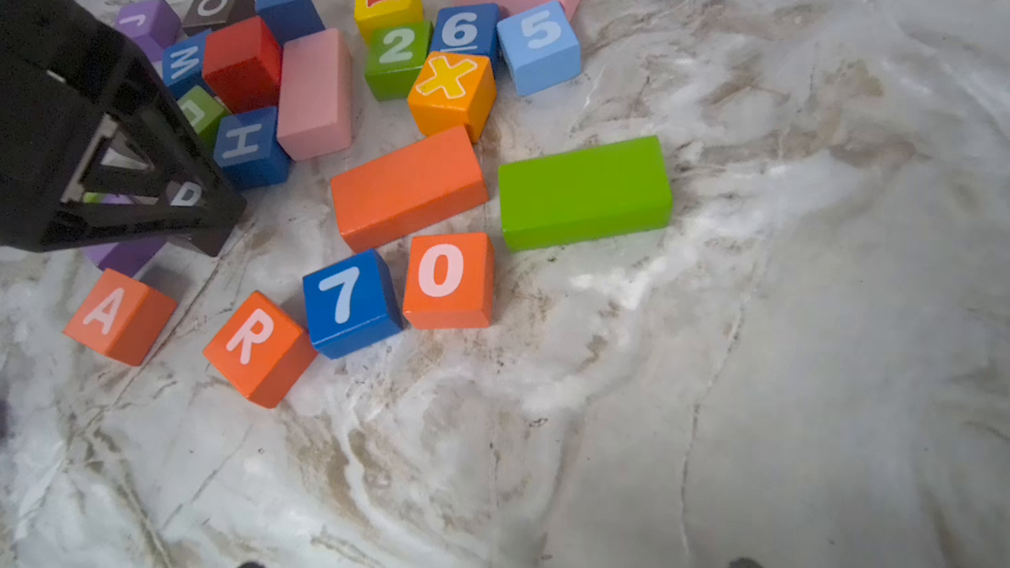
Can you tell whether the block is broader than 1.4 cm? Answer yes or no.
Answer:
yes
What's the camera depth reading for the block? Answer in a sentence.
Answer:
The image puts the block at a depth of 18.5 cm.
